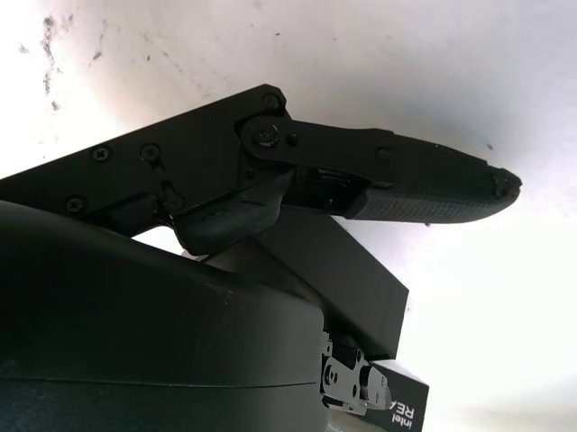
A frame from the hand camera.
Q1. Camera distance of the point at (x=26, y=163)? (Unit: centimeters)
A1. 21.7

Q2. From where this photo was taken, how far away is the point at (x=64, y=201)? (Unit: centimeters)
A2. 7.1

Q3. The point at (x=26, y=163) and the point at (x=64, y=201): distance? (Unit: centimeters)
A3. 19.2

